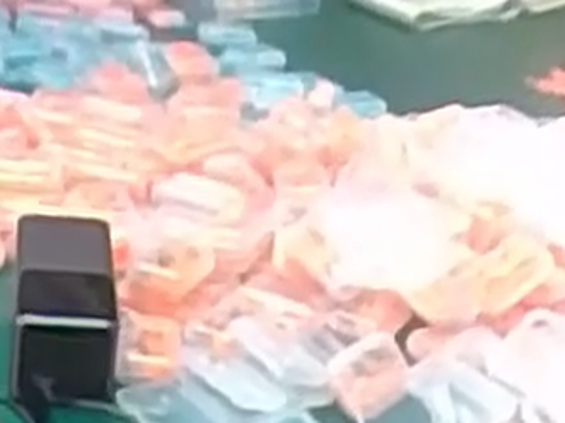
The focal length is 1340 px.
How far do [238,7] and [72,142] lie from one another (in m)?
0.496

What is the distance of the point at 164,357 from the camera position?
27.89 inches

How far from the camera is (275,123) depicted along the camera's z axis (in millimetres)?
927

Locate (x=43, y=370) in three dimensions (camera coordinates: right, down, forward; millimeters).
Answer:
(-121, 81, 671)

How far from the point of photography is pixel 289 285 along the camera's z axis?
2.520ft

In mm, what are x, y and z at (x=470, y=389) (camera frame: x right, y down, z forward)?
(98, 93, 706)

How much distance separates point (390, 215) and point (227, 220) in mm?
102

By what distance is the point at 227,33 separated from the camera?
1.268 metres

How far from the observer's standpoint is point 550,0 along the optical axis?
4.906ft

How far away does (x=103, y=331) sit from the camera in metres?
0.659

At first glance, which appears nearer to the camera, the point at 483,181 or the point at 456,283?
the point at 456,283

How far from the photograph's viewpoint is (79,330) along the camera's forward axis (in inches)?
26.00

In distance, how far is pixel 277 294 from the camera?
30.25 inches

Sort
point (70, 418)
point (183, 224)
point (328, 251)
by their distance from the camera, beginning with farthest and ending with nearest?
point (183, 224), point (328, 251), point (70, 418)

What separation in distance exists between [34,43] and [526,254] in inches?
20.35

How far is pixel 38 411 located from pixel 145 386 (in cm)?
6.0

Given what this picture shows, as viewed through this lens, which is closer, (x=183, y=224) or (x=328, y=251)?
(x=328, y=251)

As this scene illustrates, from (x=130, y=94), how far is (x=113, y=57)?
104 millimetres

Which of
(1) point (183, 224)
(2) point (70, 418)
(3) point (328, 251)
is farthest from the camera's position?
(1) point (183, 224)

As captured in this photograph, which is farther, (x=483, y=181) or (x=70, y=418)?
(x=483, y=181)

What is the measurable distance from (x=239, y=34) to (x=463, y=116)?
32.5 centimetres

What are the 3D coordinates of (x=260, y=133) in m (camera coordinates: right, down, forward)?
(-0.015, -0.053, 0.913)

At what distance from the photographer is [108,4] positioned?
49.24 inches
